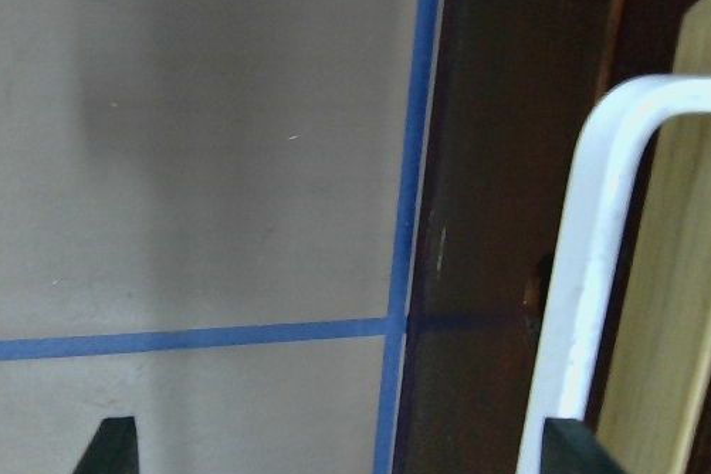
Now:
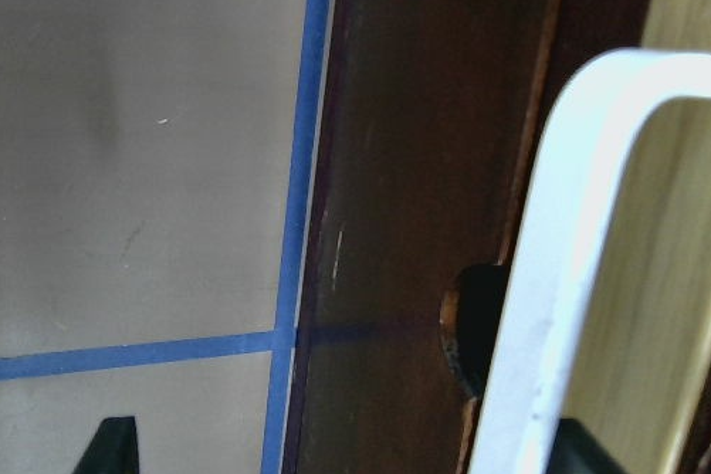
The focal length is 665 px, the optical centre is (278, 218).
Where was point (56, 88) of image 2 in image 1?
[208, 114]
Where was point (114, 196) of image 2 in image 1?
[253, 201]
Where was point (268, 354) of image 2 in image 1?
[382, 337]
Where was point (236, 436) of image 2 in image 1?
[354, 410]
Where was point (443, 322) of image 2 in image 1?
[526, 303]
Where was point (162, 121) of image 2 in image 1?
[292, 138]
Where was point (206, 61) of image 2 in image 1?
[328, 87]
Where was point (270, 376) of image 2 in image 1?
[384, 358]
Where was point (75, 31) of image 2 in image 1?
[224, 68]
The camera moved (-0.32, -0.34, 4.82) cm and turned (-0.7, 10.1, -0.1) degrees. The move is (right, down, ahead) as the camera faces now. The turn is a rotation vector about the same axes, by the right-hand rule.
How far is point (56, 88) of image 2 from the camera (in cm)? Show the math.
Match in image 1: (208, 114)
Lens distortion: small
With the camera's turn undone = (208, 114) rotated by (0.7, -10.1, 0.1) degrees = (86, 102)
Shift in x = 86 - 56 = 30 px
Pixels from centre = 86 - 278 = -192 px
Depth = (focal length * move right - pixels from centre * move ahead) / shift = (665 * (-0.32) - (-192) * 4.82) / 30 = (-212.8 - (-925.44)) / 30 = 712.64 / 30 = 23.8 cm
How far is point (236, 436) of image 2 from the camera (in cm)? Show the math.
Match in image 1: (354, 410)
Lens distortion: small
With the camera's turn undone = (354, 410) rotated by (0.7, -10.1, 0.1) degrees = (236, 400)
Shift in y = 400 - 436 = -36 px
Pixels from centre = 400 - 218 = 182 px
Depth = (focal length * move down - pixels from centre * move ahead) / shift = (665 * (-0.34) - 182 * 4.82) / (-36) = (-226.1 - 877.24) / (-36) = -1103.34 / (-36) = 30.6 cm
